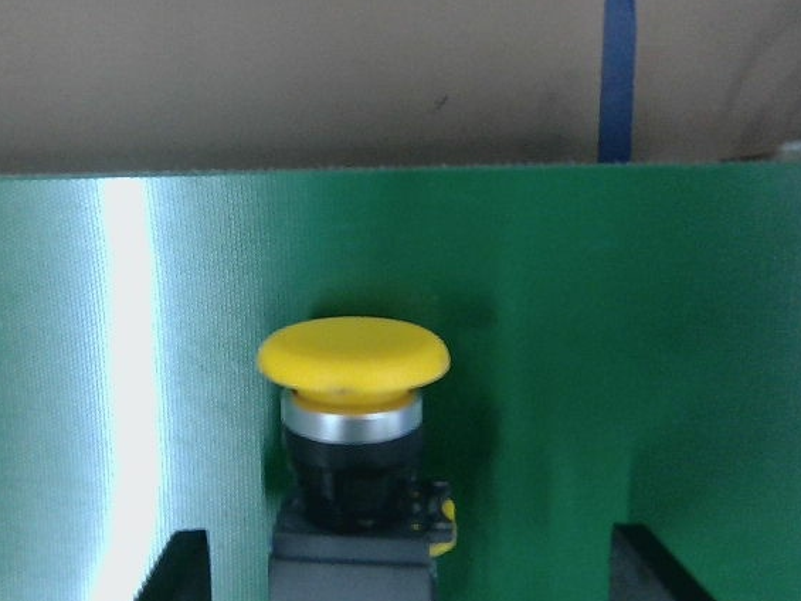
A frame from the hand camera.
Operator: Q: in the end effector's frame, how should the end effector translate to align with the yellow button?
Robot: Left: 1.1 cm / up: 4.9 cm
